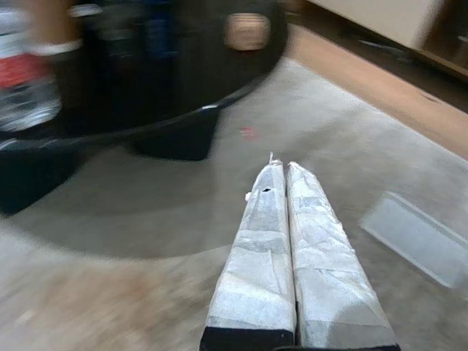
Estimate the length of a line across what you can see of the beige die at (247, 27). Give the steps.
Real size ≈ 6.2 cm
Opposite edges: (247, 13), (247, 50)
Size in pixels = 50 − 13 = 37 px
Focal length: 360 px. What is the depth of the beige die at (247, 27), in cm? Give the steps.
Distance = focal length × real size / size in pixels = 360 × 6.2 / 37 = 60.3 cm
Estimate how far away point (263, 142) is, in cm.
115.5
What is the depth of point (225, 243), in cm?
88.2
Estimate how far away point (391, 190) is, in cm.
108.5
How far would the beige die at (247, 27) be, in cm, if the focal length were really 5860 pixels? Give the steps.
Distance = focal length × real size / size in pixels = 5860 × 6.2 / 37 = 981.9 cm
